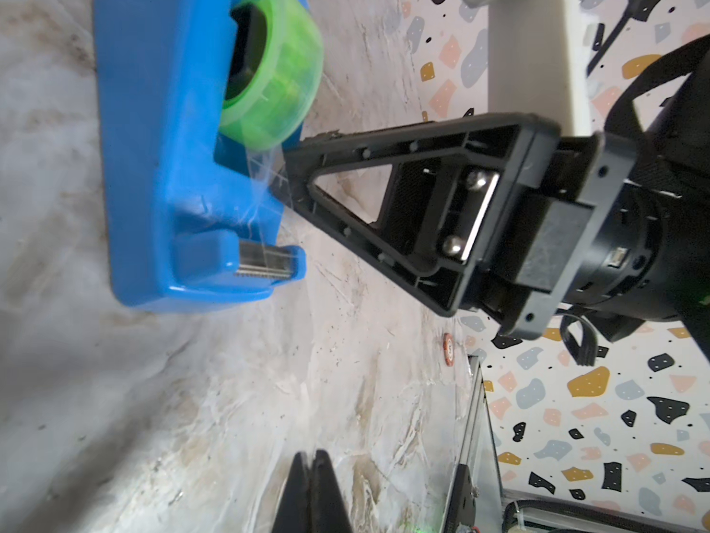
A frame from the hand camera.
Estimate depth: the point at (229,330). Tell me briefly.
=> The camera is separated from the point at (229,330) by 13 cm.
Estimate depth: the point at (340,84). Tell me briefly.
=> The camera is separated from the point at (340,84) by 25 cm.
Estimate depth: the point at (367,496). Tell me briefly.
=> The camera is separated from the point at (367,496) by 21 cm.
